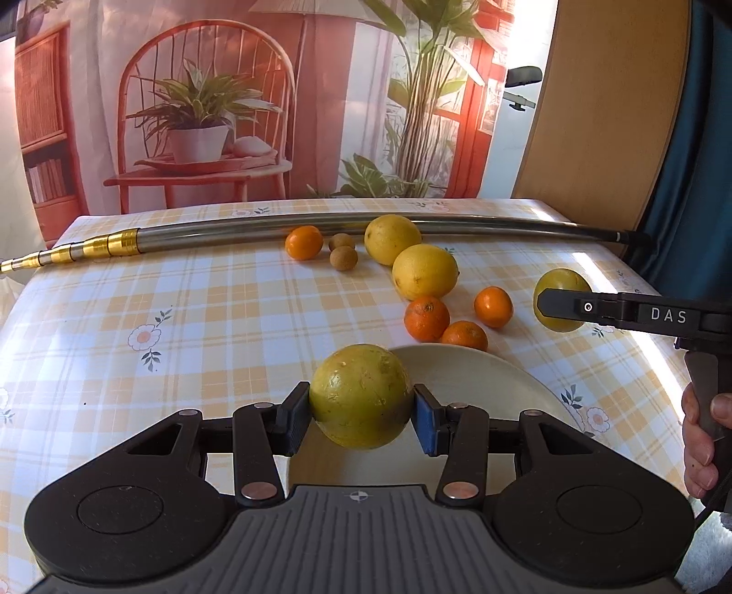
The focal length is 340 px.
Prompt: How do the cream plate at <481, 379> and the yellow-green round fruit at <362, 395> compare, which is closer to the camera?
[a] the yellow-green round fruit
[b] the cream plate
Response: a

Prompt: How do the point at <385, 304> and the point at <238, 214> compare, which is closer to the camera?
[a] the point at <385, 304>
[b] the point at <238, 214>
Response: a

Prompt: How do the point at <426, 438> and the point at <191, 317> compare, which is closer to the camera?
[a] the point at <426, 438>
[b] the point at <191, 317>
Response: a

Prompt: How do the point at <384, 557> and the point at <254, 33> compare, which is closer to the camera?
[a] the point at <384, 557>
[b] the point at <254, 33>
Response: a

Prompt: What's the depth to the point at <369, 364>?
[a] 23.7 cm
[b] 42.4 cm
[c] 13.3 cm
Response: c

